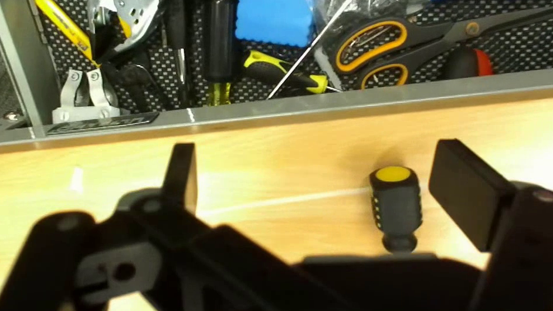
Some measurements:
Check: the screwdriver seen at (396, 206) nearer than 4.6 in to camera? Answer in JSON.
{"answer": false}
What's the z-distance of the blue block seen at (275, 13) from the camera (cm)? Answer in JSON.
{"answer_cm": 36.5}
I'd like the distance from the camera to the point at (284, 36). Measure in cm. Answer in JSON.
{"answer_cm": 37.1}
